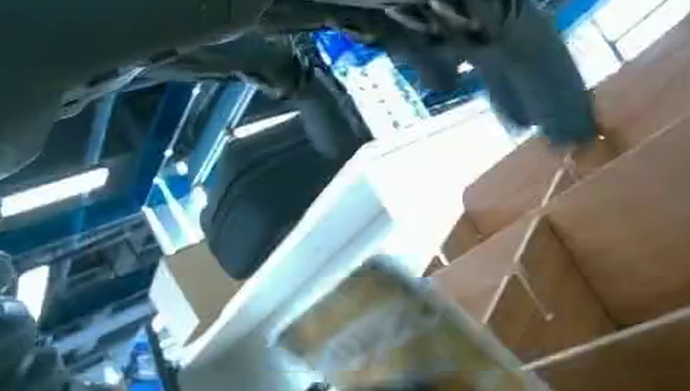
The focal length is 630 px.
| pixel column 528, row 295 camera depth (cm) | 20 |
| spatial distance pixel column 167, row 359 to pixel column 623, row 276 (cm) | 122 |
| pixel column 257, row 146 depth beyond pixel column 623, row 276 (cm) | 52 |
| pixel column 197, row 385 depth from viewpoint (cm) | 128 |
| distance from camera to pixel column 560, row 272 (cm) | 20 |
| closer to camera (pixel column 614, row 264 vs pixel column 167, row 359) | pixel column 614, row 264 |
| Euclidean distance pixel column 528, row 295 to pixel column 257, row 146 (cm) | 54 |
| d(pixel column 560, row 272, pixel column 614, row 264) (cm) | 2 |
